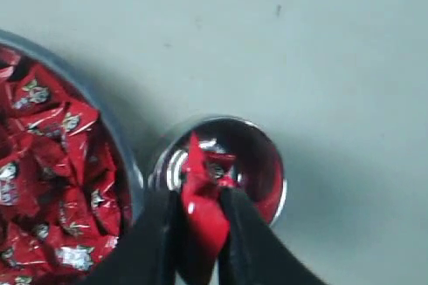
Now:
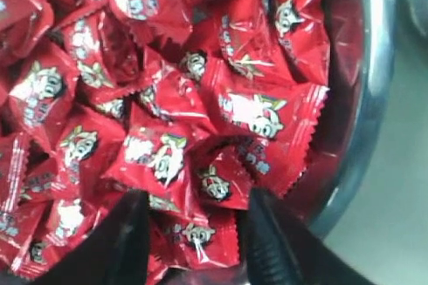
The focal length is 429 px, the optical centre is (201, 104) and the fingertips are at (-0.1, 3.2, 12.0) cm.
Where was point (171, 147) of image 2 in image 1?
[21, 284]
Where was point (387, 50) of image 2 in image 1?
[143, 212]
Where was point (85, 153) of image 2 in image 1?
out of view
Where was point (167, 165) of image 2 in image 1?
out of view
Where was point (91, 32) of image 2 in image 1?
out of view
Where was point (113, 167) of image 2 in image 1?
out of view
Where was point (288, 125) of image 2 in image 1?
[96, 261]
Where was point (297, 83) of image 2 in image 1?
[101, 235]
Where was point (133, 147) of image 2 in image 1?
out of view
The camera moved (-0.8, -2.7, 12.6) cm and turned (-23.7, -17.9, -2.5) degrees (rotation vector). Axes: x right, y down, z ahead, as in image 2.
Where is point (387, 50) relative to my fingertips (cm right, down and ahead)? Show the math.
In image 1: (143, 212)
Lens distortion: small
Without the rotation = (143, 212) rotated by (23.7, 17.9, 2.5) degrees = (279, 31)
Parallax in x = 279 − 387 = -108 px
Pixels from centre = 279 − 201 = 78 px
Depth = (focal length × move right − pixels from centre × move ahead) / parallax = (429 × (-0.8) − 78 × 12.6) / (-108) = (-343.2 − 982.8) / (-108) = -1326 / (-108) = 12.3 cm
Right of the camera = (x − centre x) × depth / focal length = (387 − 201) × 12.3 / 429 = 5.3 cm
Down from the camera = (y − centre y) × depth / focal length = (50 − 104) × 12.3 / 429 = -1.5 cm
From the fingertips = (right, down, depth) − fingertips = (5.3, -1.5, 12.3) − (-0.1, 3.2, 12.0) = (5.4, -4.7, 0.3) cm
Would closing now pinch that exact spot? no
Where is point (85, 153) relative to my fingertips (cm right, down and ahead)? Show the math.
In image 1: out of view, so can't triangulate
Depth by eye ≈ 15.8 cm
Right of the camera = (x − centre x) × depth / focal length = (85 − 201) × 15.8 / 429 = -4.3 cm
Down from the camera = (y − centre y) × depth / focal length = (153 − 104) × 15.8 / 429 = 1.8 cm
From the fingertips = (right, down, depth) − fingertips = (-4.3, 1.8, 15.8) − (-0.1, 3.2, 12.0) = (-4.2, -1.4, 3.8) cm
Would closing now pinch that exact spot? no
